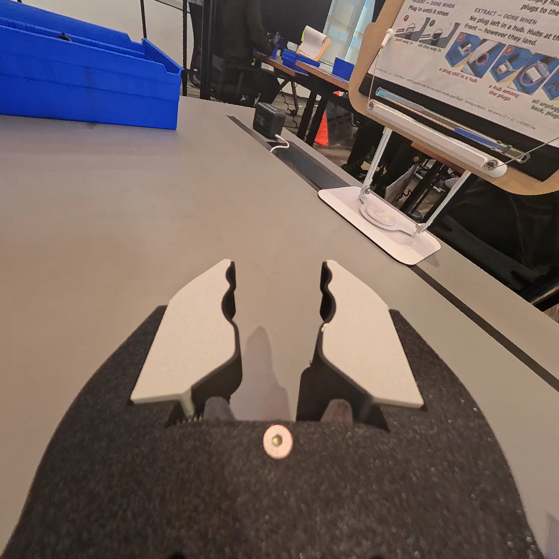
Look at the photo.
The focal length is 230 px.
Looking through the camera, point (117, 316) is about 19.2 centimetres away.
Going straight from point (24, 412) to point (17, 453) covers 2.1 centimetres.
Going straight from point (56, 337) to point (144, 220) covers 15.3 centimetres.
